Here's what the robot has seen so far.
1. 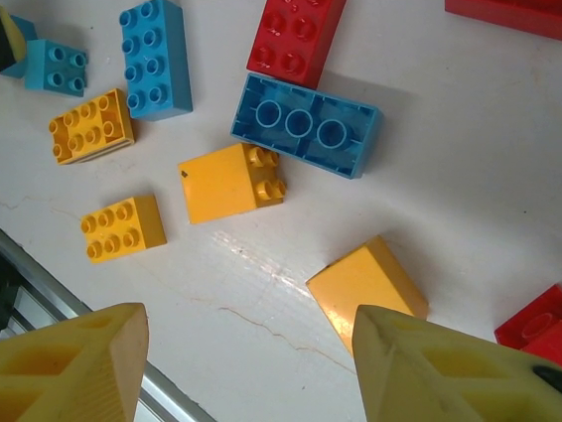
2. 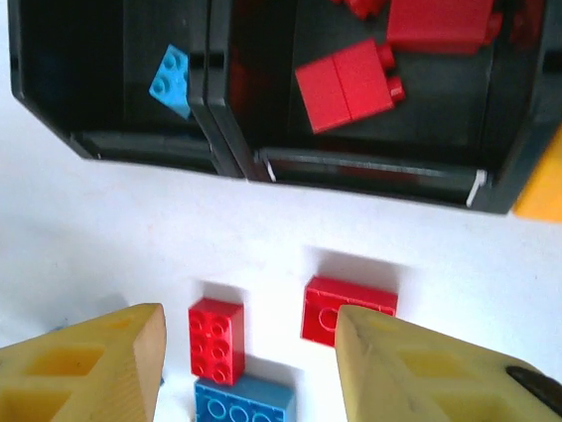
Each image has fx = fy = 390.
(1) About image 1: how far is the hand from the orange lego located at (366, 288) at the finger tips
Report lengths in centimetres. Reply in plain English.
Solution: I estimate 7.8 centimetres.
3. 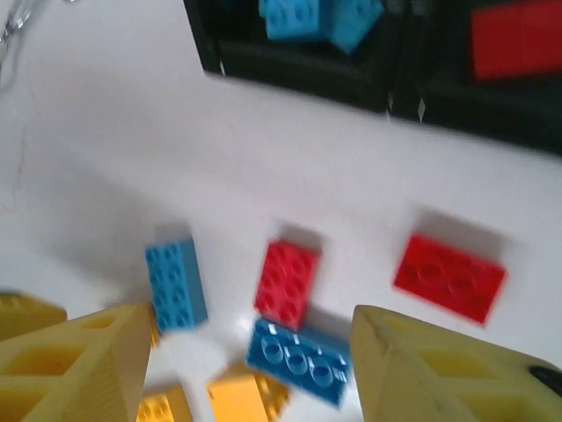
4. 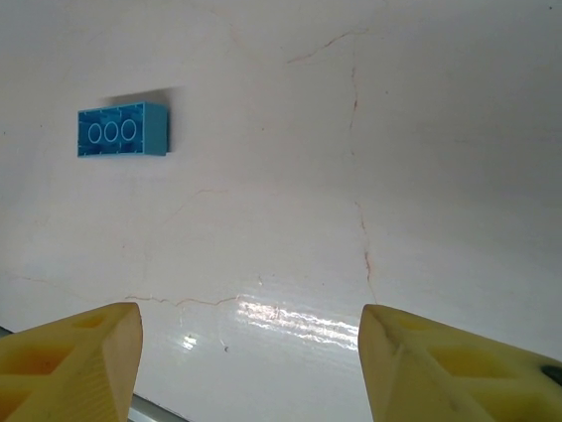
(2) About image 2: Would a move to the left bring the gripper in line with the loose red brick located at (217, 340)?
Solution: Yes
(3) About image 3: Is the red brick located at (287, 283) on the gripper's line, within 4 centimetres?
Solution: No
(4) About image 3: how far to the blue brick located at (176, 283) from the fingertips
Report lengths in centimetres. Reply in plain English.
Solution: 19.5 centimetres.
